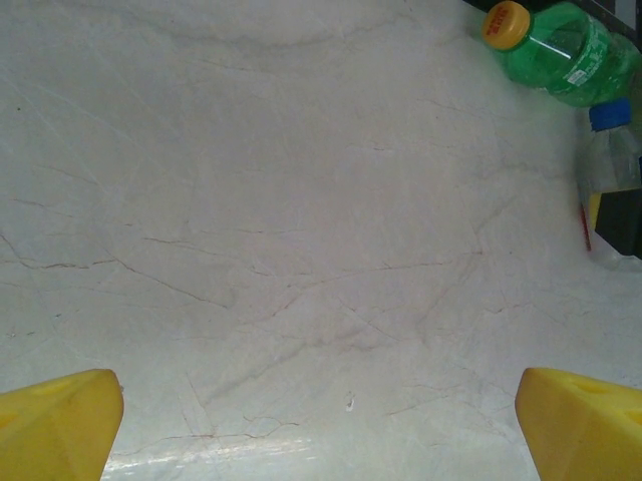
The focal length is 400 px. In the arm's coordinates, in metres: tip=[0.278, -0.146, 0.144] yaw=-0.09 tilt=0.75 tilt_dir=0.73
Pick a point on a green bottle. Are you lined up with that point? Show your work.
Green bottle: pixel (567, 50)
Going straight down, the gripper lands at: (184, 326)
Offset right in the image ≈ 0.257 m
Offset up in the image ≈ 0.188 m
Image right, in the arm's axes = (cos(yaw), sin(yaw)) = (cos(-0.09), sin(-0.09)) = (0.996, -0.090)
Image up, in the arm's axes = (-sin(yaw), cos(yaw)) = (0.090, 0.996)
Move = offset right × image right + offset up × image up = 0.257 × (0.996, -0.090) + 0.188 × (0.090, 0.996) = (0.273, 0.164) m
New position = tip + move = (0.278, -0.146) + (0.273, 0.164) = (0.551, 0.018) m
Distance to move = √(0.273² + 0.164²) = 0.318 m
Lined up (within 0.02 m)? 0.318 ≥ 0.02, so no
